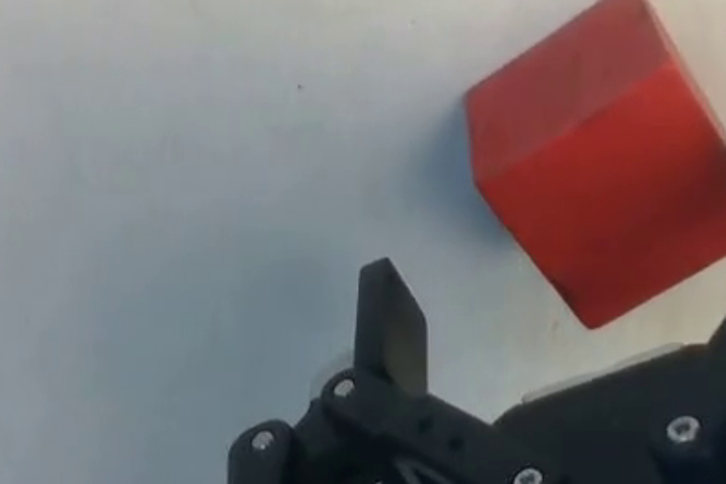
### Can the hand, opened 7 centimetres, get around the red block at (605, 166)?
Yep.

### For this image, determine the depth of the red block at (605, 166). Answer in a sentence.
The camera is 23.4 centimetres from the red block at (605, 166).

